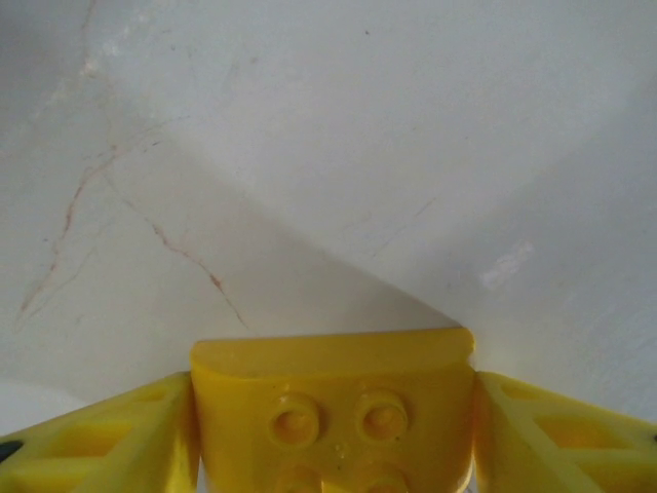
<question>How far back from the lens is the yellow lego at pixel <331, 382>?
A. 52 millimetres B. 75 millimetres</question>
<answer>B</answer>
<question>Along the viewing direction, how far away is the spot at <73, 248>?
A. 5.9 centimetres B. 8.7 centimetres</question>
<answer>B</answer>
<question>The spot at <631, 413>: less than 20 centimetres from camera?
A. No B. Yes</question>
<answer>B</answer>
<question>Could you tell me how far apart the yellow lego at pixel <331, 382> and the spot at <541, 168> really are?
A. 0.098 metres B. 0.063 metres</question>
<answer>B</answer>
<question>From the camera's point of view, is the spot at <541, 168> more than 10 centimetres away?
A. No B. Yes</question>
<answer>A</answer>
